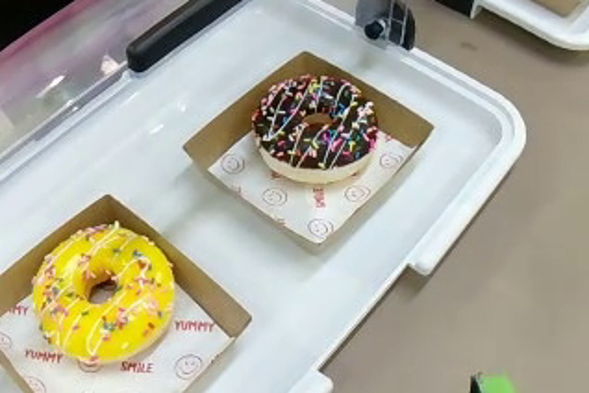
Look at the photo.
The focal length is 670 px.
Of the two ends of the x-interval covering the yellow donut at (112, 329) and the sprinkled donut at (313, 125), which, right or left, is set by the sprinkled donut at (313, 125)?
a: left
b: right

b

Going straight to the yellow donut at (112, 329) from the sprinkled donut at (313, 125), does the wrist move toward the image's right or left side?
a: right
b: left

b

